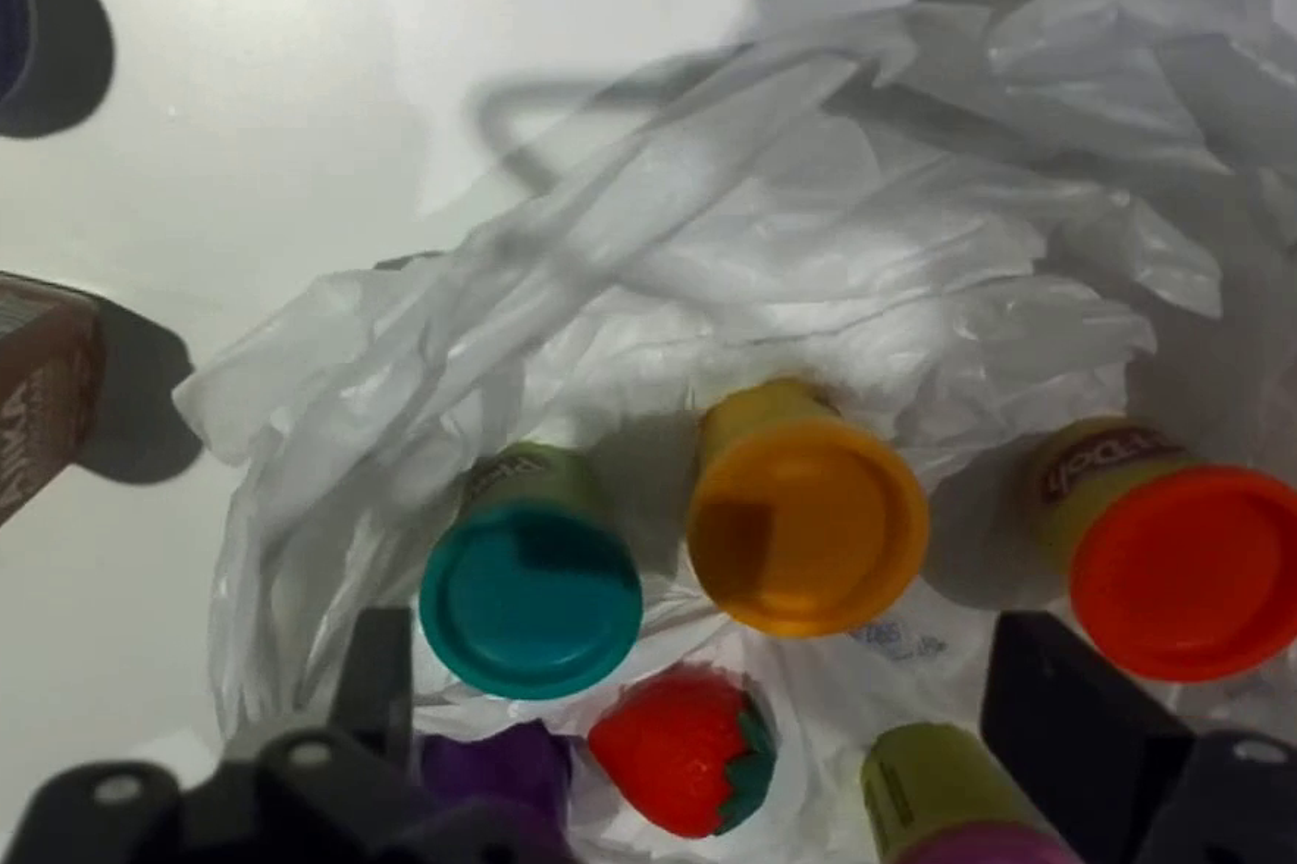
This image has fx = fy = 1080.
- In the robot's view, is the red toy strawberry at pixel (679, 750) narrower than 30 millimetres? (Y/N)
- N
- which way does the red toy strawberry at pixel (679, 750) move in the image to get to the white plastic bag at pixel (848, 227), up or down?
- Up
